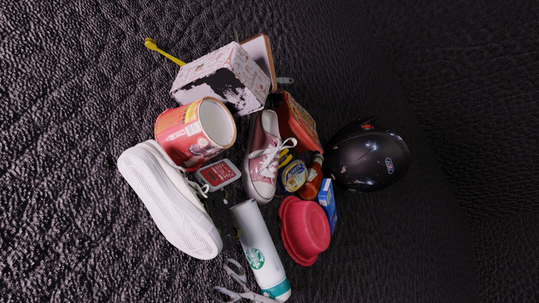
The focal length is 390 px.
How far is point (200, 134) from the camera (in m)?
0.715
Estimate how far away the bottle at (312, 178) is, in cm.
116.3
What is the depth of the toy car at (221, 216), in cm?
78.2
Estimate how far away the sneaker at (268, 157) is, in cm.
92.6
